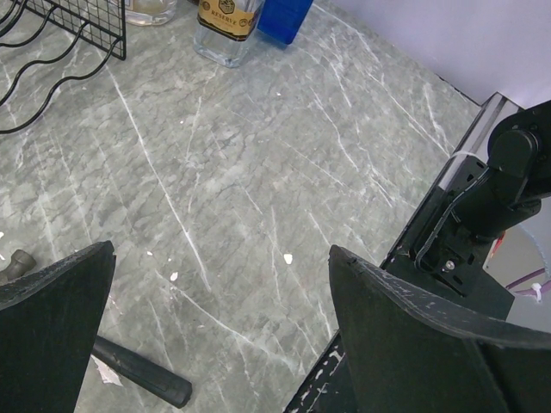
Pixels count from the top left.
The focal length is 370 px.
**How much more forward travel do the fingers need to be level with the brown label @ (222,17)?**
34.0 centimeters

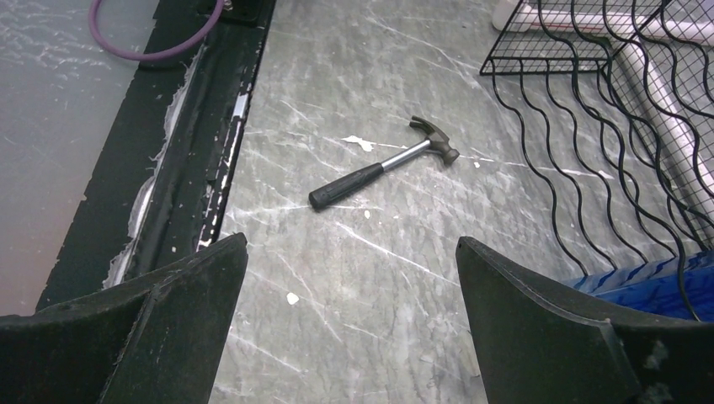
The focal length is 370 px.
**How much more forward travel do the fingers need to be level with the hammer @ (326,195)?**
14.7 centimeters

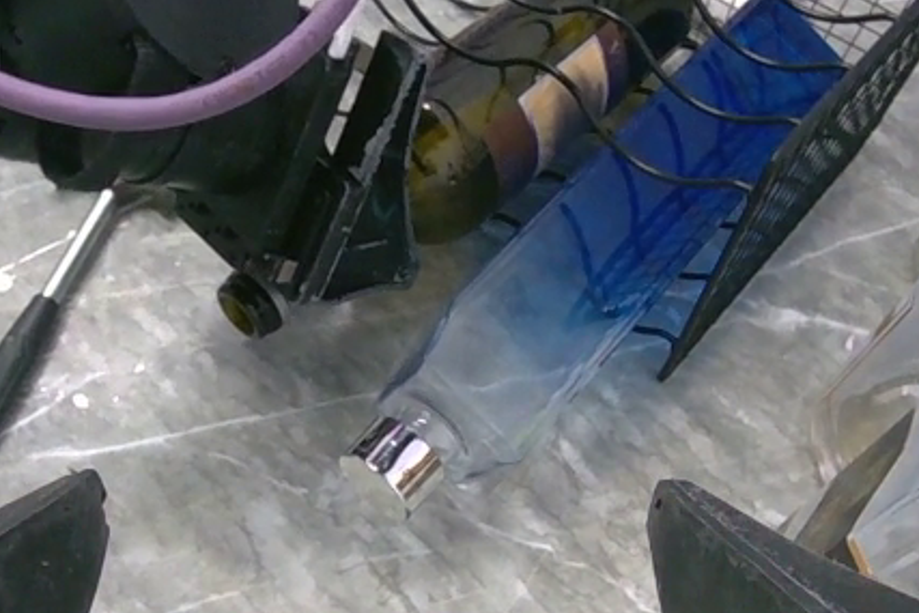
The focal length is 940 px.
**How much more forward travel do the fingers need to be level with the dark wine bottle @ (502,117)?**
26.5 centimeters

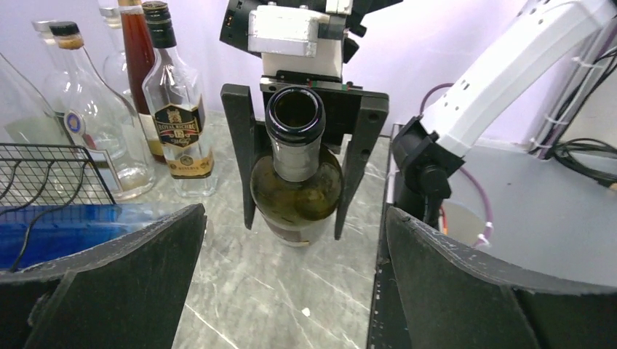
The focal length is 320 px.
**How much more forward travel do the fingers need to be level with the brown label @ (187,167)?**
22.8 centimeters

